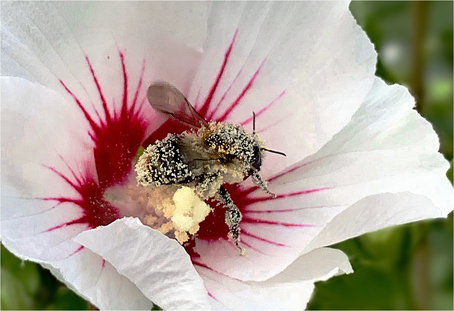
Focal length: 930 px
Give an estimate of the distance between the yellow pollen clump @ (171, 210) and the white petal @ (343, 184). -> Roughly 22 mm
In this photo, does the yellow pollen clump @ (171, 210) lie less than 70 mm from the point the shot was taken from? -> Nope
How far is the bumblebee covered in pollen @ (200, 157) to the spot at (296, 119)? -> Roughly 14 mm
If you stretched a string from the spot at (418, 141) straight to the spot at (200, 254), how long would it be? -> Roughly 31 mm
Depth estimate for the white petal @ (343, 184), please. -> Roughly 117 mm
